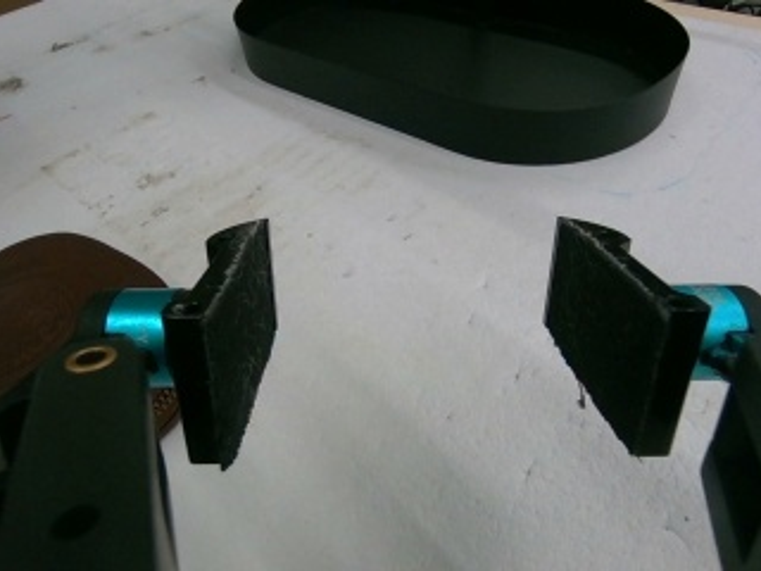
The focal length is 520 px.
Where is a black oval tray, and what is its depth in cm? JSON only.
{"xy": [519, 82], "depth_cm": 30.6}
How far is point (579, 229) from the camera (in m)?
0.102
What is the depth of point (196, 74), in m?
0.364
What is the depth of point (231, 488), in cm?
15.8
